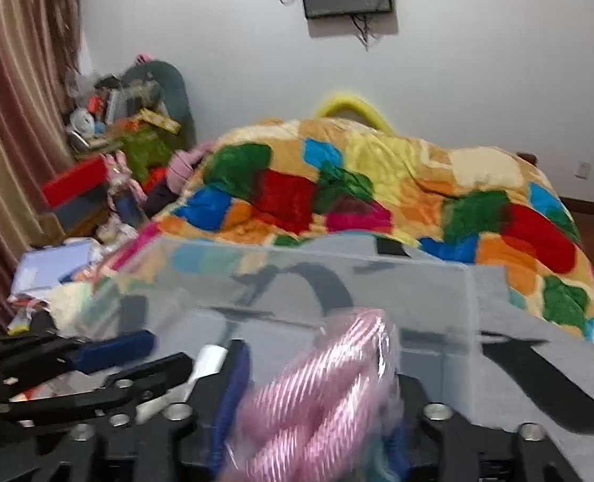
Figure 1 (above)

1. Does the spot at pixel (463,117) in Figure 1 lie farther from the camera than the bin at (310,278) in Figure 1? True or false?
true
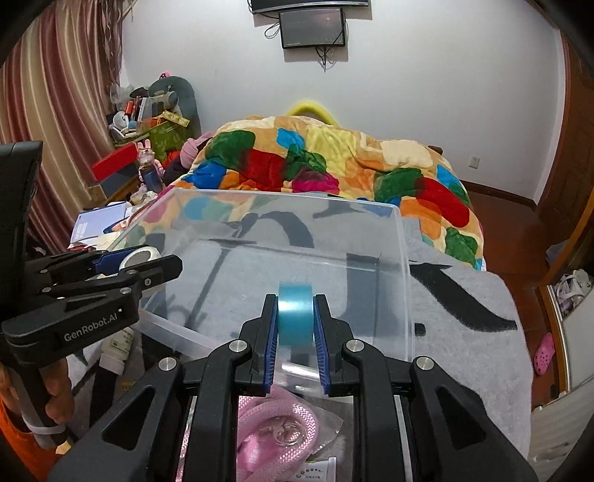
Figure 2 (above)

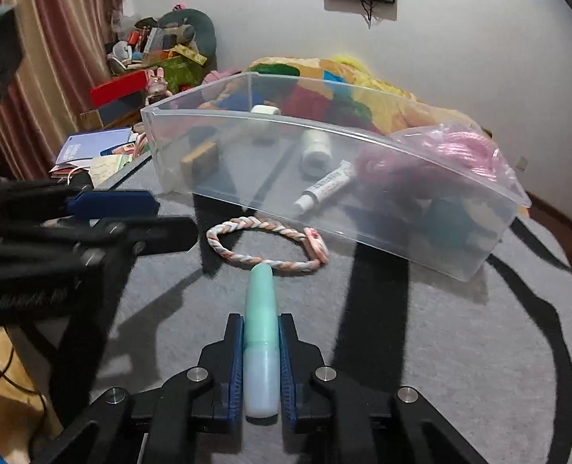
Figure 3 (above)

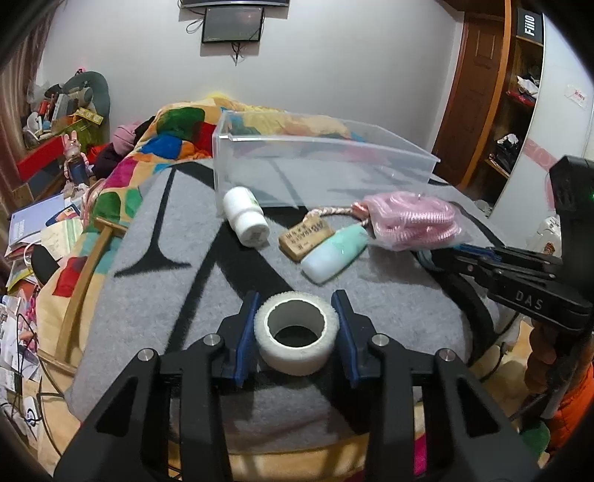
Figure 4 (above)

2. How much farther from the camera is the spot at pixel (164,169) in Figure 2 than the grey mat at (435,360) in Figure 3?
89.7 cm
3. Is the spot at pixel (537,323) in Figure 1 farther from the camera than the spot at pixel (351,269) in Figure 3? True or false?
true
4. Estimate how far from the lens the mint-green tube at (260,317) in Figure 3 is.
about 10.5 cm
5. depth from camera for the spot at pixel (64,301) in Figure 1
about 63.7 cm
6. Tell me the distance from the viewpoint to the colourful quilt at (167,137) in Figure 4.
about 55.5 cm
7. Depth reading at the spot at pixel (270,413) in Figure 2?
about 11.1 cm
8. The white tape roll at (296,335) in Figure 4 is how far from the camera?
about 12.0 cm
